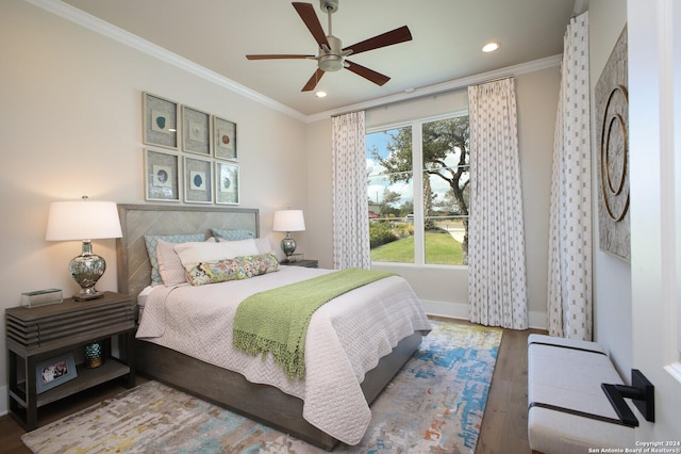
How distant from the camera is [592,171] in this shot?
2.26 metres

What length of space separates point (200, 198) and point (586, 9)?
3899 mm

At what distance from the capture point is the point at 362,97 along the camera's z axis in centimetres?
443

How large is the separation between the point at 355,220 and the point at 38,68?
11.7 ft

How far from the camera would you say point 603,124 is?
1822 millimetres

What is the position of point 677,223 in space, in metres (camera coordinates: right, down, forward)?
(0.55, -0.01, 0.52)

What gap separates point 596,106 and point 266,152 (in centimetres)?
360

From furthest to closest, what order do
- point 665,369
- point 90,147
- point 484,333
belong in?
point 484,333 → point 90,147 → point 665,369

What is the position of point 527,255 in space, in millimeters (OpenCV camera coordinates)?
(2159, 326, 3652)

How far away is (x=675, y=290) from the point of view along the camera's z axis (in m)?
0.52

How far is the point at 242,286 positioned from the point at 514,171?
3.19 meters

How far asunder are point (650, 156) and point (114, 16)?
11.6 feet

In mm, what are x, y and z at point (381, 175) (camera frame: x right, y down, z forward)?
(614, -774, 4734)

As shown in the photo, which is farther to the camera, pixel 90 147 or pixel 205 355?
pixel 90 147

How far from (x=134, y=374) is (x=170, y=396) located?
431 mm

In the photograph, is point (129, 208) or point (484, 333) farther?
point (484, 333)

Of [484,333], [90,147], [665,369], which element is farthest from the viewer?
[484,333]

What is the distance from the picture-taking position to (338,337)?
71.4 inches

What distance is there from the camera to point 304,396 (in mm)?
1697

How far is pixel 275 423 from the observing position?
1.91 m

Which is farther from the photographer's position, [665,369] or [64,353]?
[64,353]

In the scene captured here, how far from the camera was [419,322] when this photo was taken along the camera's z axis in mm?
2924

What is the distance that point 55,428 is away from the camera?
197 centimetres
